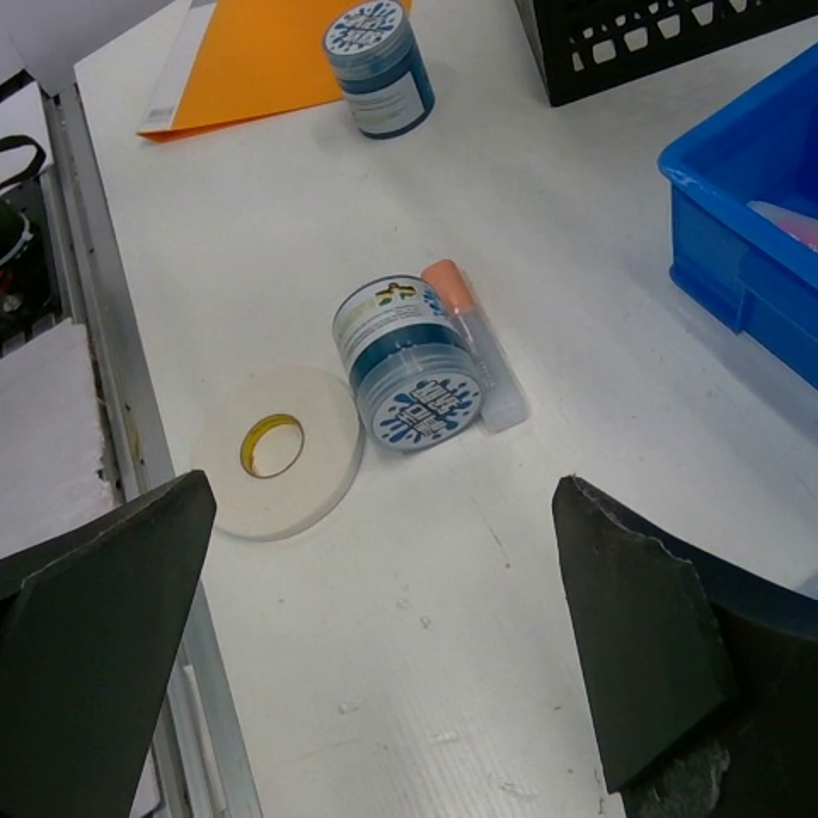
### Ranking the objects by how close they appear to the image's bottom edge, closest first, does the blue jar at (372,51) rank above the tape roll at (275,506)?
no

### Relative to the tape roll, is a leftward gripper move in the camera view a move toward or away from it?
toward

